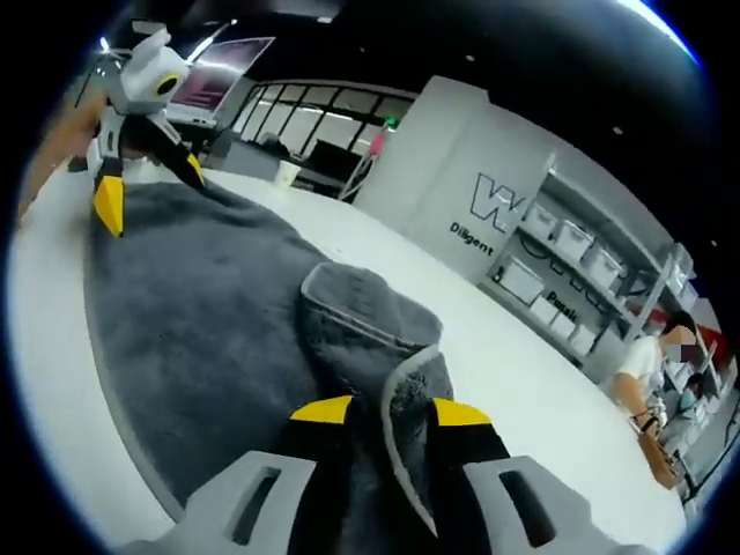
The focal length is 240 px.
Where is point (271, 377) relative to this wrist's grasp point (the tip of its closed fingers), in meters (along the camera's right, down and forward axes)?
(-0.085, 0.003, 0.012)

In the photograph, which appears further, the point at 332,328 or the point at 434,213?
the point at 434,213

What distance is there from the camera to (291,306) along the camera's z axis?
0.714 ft

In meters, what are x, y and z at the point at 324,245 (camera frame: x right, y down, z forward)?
(-0.106, -0.075, 0.422)

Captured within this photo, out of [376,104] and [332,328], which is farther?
[376,104]

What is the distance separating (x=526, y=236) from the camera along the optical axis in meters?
2.192

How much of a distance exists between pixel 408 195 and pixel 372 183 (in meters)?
0.448

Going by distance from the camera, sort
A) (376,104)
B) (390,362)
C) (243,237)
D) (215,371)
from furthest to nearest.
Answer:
(376,104) → (243,237) → (390,362) → (215,371)

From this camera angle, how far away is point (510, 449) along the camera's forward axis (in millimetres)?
183

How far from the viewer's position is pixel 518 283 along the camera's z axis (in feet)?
6.435

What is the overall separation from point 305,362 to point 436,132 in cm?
287.1

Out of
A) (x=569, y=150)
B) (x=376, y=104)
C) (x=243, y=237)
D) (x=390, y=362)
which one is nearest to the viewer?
(x=390, y=362)

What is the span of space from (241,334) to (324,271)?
160 mm

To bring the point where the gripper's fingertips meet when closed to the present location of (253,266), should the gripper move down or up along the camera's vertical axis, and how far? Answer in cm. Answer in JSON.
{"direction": "up", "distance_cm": 7.9}

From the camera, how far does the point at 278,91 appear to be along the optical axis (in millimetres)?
3940

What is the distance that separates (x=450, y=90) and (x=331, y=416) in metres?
3.252

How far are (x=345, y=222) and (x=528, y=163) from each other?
2.474 m

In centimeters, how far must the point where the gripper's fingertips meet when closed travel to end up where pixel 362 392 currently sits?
3.0

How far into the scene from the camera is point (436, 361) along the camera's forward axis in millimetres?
133

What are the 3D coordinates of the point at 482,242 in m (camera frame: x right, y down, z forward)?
(1.047, -0.486, 2.421)

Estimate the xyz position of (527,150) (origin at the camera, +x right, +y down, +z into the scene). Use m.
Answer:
(1.580, -1.507, 2.038)

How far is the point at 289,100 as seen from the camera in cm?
385.4

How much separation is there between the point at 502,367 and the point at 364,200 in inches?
104.36

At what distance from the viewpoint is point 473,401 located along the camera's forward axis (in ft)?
0.762

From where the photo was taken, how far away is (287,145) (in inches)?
156.95

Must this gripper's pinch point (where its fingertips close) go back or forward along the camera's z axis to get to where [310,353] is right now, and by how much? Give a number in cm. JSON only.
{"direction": "forward", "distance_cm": 5.1}

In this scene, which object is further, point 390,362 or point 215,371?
point 390,362
